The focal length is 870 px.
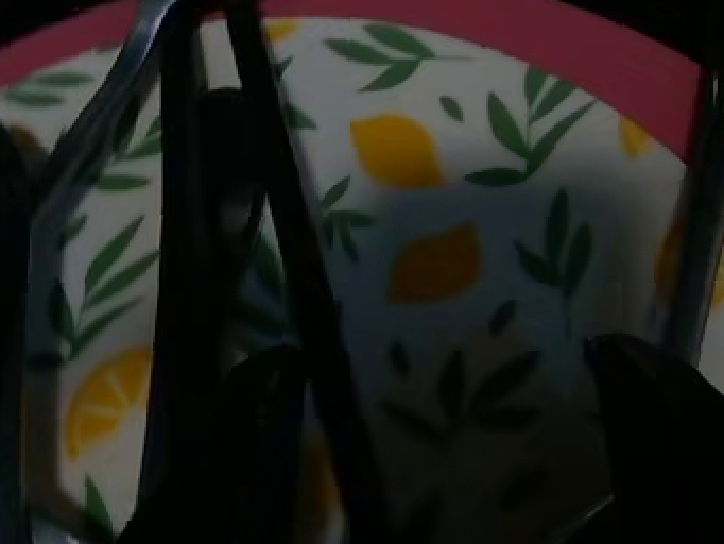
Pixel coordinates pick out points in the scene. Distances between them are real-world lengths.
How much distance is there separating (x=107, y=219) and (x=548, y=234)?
69 millimetres

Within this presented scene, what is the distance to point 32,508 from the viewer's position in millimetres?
114

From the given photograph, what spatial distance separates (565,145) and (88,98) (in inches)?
3.17

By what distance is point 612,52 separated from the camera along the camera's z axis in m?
0.137

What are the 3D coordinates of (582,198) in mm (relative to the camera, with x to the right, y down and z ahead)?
(33, -11, 130)

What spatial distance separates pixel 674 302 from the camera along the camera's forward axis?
122 mm

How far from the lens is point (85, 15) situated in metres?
0.158

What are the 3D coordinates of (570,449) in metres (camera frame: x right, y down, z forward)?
(0.028, 0.024, 0.117)

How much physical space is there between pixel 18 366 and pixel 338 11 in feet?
0.260

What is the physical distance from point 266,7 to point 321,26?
1.1 centimetres

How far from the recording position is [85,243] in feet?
0.451

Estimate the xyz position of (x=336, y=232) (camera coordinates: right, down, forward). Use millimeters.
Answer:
(-4, -6, 134)

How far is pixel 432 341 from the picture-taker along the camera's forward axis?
0.126 meters

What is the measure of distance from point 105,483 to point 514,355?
62 millimetres

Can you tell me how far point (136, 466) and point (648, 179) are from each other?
87 mm

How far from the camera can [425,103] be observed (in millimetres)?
141

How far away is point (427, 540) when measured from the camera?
113mm

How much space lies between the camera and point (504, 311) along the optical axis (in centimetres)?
12.6
